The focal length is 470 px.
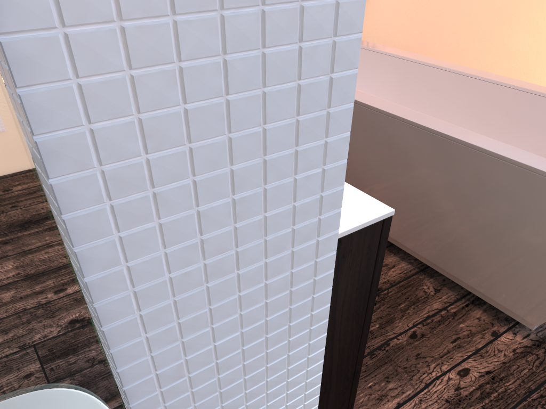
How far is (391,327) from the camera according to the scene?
178 cm

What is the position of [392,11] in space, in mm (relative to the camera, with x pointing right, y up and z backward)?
(1094, 1942, -4336)

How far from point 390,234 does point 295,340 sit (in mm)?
1802

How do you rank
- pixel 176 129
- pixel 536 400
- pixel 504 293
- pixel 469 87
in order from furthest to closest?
pixel 469 87 → pixel 504 293 → pixel 536 400 → pixel 176 129

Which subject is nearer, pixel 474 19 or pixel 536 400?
pixel 536 400

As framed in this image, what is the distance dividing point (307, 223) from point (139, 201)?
12 cm

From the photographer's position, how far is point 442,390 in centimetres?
156

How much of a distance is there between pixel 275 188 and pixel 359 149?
5.94 feet

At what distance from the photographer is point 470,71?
227cm

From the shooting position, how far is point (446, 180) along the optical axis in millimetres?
1692

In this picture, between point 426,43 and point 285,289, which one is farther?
point 426,43

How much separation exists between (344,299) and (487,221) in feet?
3.13

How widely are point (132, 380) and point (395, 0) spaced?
466cm

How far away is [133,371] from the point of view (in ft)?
0.92

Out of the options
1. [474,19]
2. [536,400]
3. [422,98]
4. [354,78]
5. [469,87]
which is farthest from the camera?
[474,19]

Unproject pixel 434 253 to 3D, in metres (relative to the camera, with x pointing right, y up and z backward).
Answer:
(0.65, -0.12, -1.91)

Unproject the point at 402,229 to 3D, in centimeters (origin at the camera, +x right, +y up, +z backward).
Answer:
(55, -3, -201)

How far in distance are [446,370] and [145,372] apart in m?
1.55

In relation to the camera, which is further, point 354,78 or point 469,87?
point 469,87

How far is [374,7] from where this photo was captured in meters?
4.49

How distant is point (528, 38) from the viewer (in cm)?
343

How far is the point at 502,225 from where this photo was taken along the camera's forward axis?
1.57 m

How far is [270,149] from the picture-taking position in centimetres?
25
